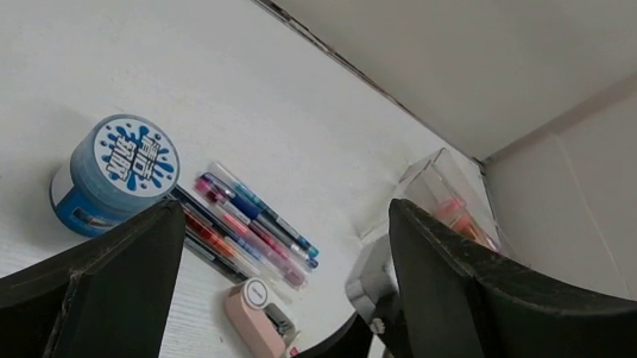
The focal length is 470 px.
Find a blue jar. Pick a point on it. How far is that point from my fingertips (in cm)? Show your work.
Where the fingertips would meet: pixel (284, 208), depth ≈ 14.9 cm
Blue jar: pixel (124, 168), depth ≈ 29.1 cm
Ahead = object depth - fingertip depth = 29.1 - 14.9 = 14.2 cm
Right of the fingertips ≈ -10.6 cm
Down from the fingertips ≈ -1.0 cm
Straight-line distance = √(ahead² + right² + down²) = √(14.2² + (-10.6)² + (-1.0)²) = 17.7 cm
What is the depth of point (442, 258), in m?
0.092
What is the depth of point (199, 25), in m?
0.526
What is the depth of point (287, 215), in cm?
47.9
